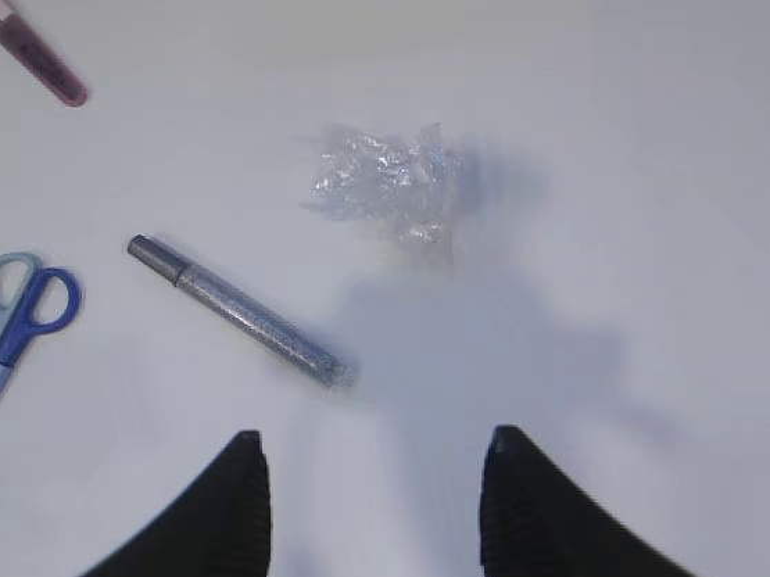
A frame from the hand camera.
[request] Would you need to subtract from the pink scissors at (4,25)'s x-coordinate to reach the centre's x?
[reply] no
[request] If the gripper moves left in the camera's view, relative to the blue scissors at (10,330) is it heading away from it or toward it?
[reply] toward it
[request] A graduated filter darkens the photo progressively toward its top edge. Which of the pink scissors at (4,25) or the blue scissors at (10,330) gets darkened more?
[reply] the pink scissors
